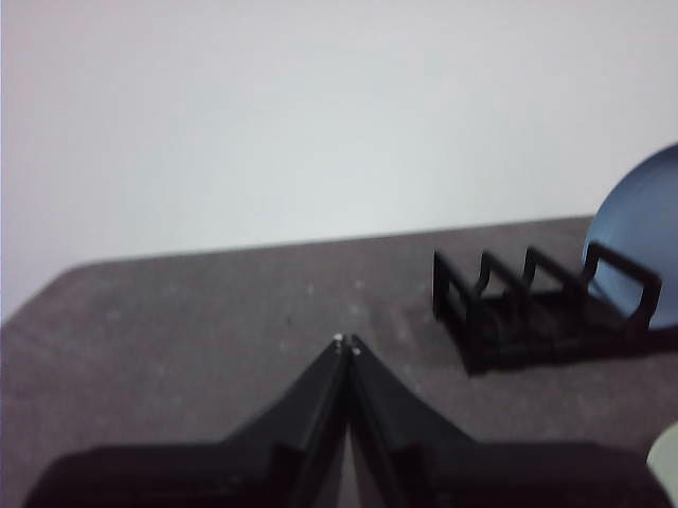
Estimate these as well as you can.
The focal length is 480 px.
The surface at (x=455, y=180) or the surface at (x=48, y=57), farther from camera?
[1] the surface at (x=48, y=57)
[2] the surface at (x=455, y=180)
2
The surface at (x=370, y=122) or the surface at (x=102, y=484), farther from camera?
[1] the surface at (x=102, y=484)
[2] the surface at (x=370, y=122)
2
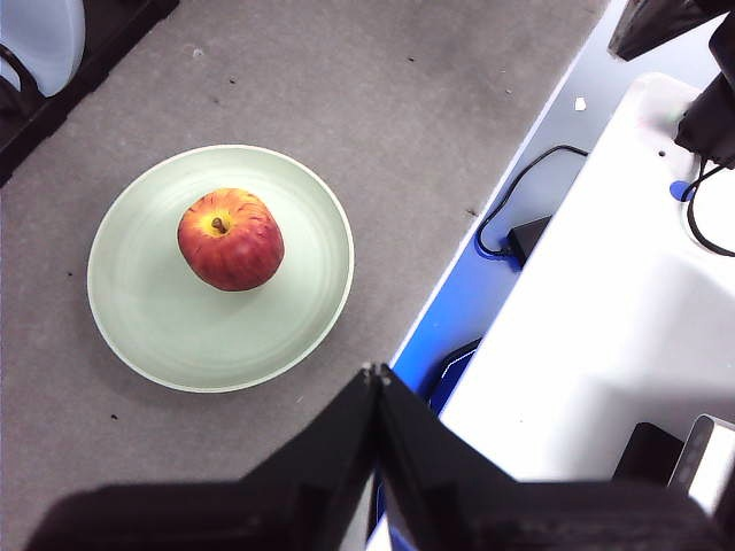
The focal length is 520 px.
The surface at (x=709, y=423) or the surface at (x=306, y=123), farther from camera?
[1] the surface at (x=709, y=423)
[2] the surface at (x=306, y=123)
2
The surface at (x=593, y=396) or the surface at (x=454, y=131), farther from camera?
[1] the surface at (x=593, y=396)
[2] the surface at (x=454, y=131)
2
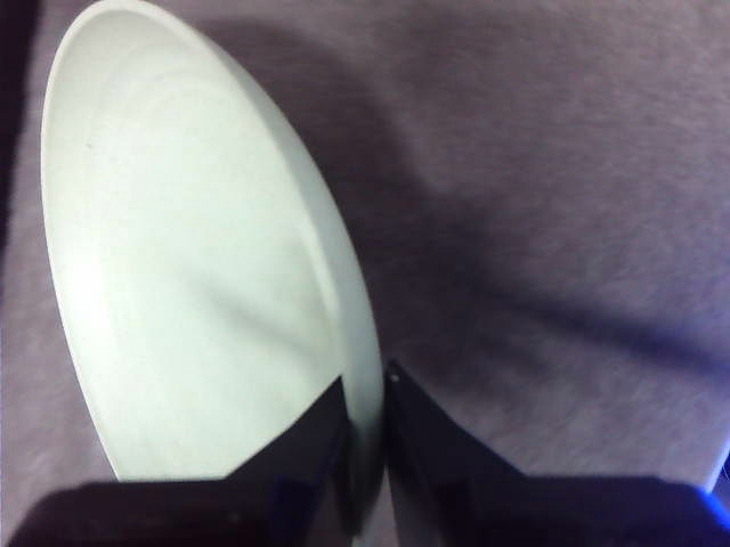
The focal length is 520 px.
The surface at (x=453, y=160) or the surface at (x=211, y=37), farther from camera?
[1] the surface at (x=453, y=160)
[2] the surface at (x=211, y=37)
2
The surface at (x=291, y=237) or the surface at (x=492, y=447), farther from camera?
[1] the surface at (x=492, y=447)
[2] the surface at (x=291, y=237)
1
